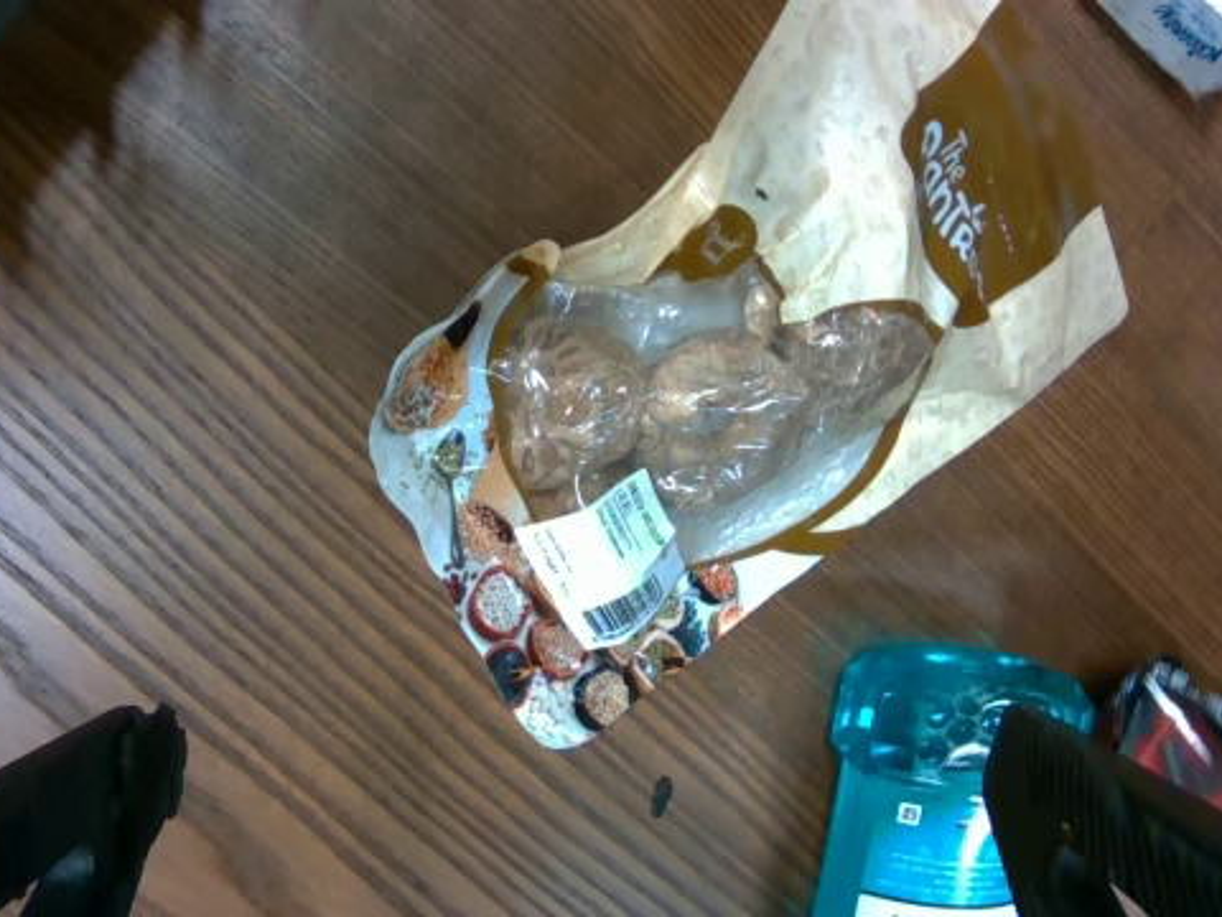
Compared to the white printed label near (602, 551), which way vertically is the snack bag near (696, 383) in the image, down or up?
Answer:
up
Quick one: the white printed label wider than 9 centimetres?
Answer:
no
